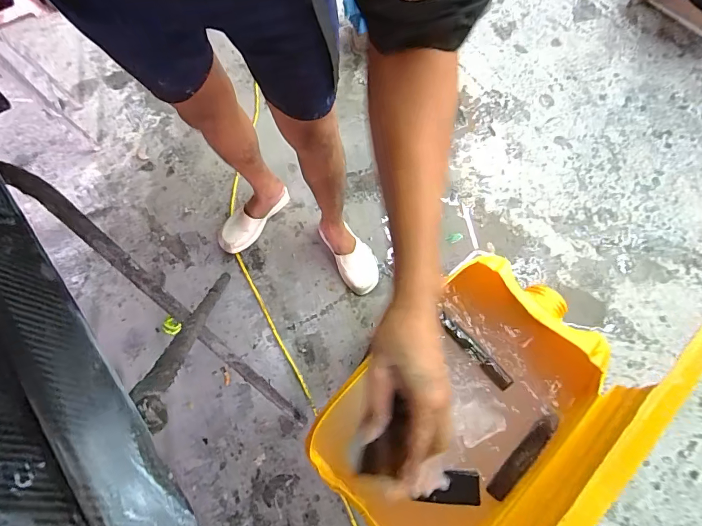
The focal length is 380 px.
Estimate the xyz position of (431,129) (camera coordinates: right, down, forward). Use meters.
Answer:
(0.068, -0.113, 0.319)

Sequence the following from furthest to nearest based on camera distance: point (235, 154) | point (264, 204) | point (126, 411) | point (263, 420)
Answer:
point (264, 204) → point (263, 420) → point (235, 154) → point (126, 411)

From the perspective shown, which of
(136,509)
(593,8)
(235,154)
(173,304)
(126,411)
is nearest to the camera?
(136,509)

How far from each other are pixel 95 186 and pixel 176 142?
11.63 inches

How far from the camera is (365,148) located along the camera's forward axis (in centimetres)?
134.5

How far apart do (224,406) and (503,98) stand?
1.326 metres

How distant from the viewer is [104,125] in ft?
4.377

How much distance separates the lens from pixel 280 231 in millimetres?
1177

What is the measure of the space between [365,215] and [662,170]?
93.5cm

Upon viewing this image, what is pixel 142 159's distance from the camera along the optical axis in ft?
4.184

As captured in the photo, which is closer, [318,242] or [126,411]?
[126,411]

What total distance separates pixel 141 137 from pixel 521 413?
4.618 feet

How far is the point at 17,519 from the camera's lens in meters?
0.211

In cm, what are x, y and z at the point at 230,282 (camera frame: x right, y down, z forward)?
(-35.8, 5.8, 111.9)

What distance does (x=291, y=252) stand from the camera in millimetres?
1158

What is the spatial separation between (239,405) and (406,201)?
34.65 inches

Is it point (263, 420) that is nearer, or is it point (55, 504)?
point (55, 504)

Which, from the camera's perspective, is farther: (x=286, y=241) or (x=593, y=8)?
(x=593, y=8)

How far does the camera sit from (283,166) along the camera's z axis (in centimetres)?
124.1

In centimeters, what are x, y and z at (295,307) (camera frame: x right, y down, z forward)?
(-16.2, 12.8, 109.1)

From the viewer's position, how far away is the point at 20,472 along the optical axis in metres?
0.222

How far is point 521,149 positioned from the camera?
1226mm

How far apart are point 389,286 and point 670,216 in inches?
33.91
